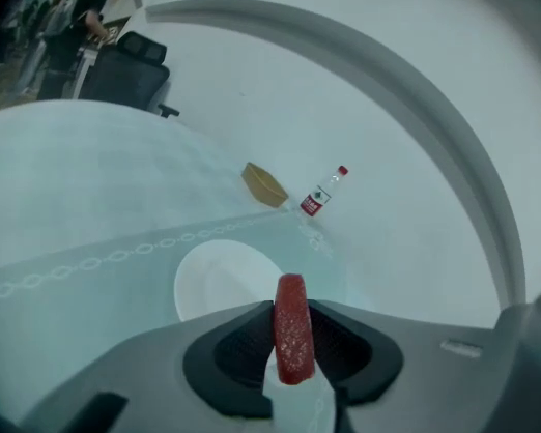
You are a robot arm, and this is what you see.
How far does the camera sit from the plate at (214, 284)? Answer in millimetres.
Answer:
That's 177 mm.
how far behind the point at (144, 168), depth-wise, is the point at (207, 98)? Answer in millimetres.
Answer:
It's 556 mm deeper.
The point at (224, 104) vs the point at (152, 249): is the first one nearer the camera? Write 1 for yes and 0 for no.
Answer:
0
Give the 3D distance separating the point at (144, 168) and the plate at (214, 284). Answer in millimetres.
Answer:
~237 mm
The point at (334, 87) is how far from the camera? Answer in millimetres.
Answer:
587 mm, roughly.
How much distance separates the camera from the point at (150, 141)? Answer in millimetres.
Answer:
Somewhere near 308 mm.
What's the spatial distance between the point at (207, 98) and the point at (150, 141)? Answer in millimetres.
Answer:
I'd say 716 mm.
